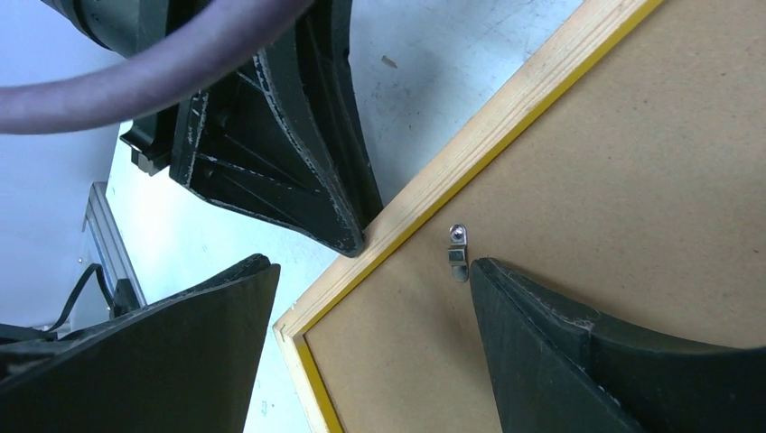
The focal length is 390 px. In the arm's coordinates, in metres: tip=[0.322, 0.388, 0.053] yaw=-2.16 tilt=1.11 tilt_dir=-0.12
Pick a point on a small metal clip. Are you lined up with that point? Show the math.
Small metal clip: at (458, 234)
Where the gripper would land if lowered vertically: (422, 259)
Gap right in the image: about 0.019 m
Gap up in the image: about 0.011 m
Image right, in the arm's axes = (cos(yaw), sin(yaw)) = (cos(-2.16), sin(-2.16)) = (-0.556, -0.831)
Image up, in the arm's axes = (-sin(yaw), cos(yaw)) = (0.831, -0.556)
Move = gap right * image right + gap up * image up = 0.019 * (-0.556, -0.831) + 0.011 * (0.831, -0.556) = (-0.001, -0.022) m
Target = tip + move = (0.322, 0.388) + (-0.001, -0.022) = (0.321, 0.366) m
Distance to move = sqrt((-0.001)^2 + (-0.022)^2) = 0.022 m
Lined up (within 0.02 m)? 0.022 >= 0.02, so no
